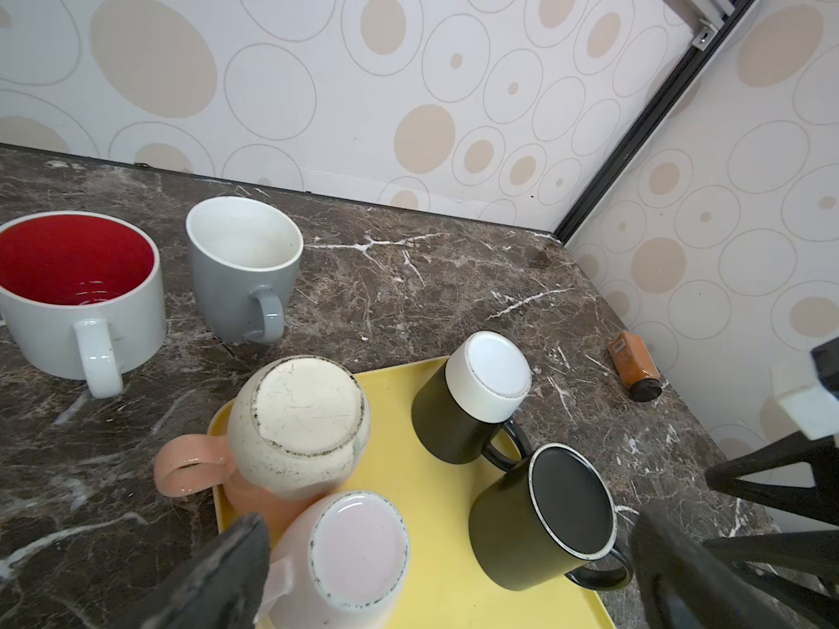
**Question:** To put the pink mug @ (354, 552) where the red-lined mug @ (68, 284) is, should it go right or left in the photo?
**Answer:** left

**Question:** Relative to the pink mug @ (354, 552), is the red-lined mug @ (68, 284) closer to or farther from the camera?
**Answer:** farther

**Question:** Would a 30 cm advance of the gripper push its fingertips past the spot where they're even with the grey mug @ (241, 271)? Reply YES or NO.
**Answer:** YES

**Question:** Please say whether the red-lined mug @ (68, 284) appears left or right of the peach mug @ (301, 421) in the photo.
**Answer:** left

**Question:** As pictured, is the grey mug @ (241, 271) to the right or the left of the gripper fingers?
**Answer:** left

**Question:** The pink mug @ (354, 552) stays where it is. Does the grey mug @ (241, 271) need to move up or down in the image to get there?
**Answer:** down

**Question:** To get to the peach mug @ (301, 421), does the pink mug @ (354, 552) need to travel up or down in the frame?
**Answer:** up

